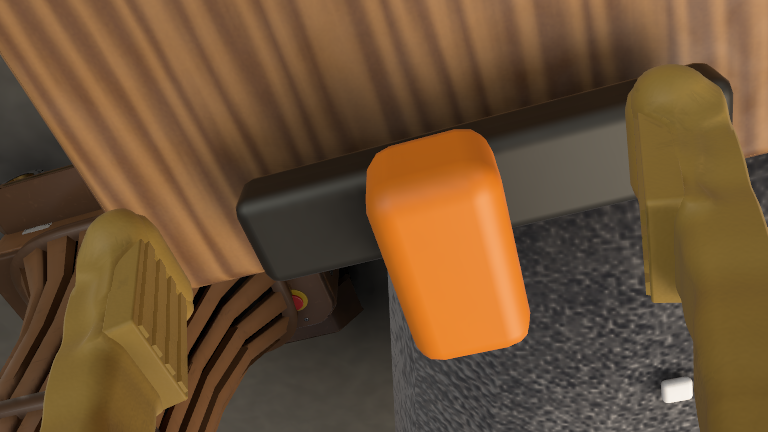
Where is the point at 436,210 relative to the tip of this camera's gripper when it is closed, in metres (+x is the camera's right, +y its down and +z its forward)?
(0.017, 0.003, 0.075)

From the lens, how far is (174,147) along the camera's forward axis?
30.9 cm

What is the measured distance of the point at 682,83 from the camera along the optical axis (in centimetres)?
10.9

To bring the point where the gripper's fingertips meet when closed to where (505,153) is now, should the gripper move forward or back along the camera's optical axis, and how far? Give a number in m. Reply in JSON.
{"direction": "forward", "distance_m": 0.124}

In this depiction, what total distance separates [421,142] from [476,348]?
0.086m

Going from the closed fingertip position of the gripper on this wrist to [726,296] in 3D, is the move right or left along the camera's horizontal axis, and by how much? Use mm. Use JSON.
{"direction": "right", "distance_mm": 41}

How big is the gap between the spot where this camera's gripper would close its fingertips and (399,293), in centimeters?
10.7

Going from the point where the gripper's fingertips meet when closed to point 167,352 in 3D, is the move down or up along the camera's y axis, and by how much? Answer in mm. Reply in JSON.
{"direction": "down", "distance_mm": 30}

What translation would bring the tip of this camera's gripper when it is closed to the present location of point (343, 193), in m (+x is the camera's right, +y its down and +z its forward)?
(-0.019, -0.005, 0.136)

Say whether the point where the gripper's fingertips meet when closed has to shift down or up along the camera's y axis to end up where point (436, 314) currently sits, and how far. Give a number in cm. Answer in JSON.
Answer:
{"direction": "down", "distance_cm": 4.3}

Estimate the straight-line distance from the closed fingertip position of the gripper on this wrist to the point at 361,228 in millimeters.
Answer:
147

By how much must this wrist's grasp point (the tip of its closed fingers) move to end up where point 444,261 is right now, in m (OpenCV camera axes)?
(0.021, 0.021, 0.087)

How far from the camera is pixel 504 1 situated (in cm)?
26.8

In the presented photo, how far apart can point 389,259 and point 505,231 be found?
43 millimetres

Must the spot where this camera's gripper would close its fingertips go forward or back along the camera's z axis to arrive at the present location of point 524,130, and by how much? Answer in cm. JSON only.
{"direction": "forward", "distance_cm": 12.3}

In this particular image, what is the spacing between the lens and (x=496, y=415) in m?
0.523

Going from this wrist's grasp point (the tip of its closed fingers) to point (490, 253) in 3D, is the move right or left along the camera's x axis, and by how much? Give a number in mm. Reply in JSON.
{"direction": "right", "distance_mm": 37}

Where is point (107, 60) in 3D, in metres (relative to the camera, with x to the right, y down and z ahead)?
(-0.127, -0.072, 0.283)

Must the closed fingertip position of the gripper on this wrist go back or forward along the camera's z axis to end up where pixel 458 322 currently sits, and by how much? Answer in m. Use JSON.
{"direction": "forward", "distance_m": 0.104}

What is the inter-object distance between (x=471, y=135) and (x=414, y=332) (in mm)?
82
